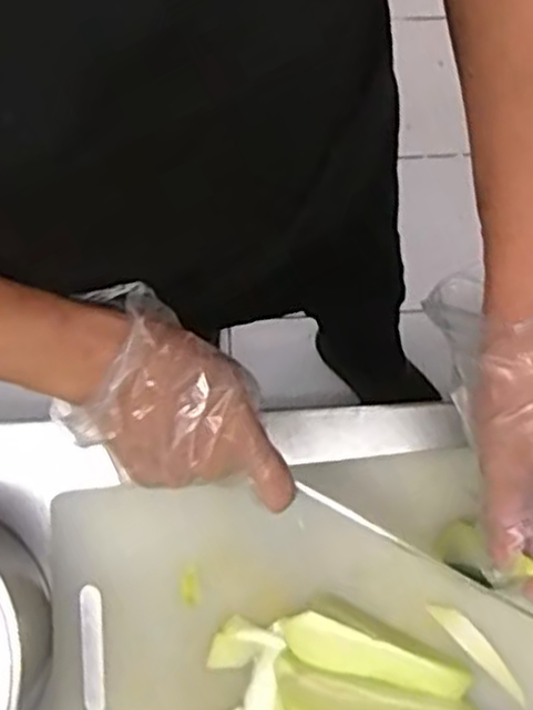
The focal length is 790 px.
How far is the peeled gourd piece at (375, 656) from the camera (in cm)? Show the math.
Edges: (276, 625), (467, 694)
Physical size ≈ 13.2 cm
Size in pixels = sqrt((467 - 276)^2 + (694 - 625)^2) = 203 px
Depth = focal length * physical size / size in pixels = 790 * 13.2 / 203 = 51.4 cm
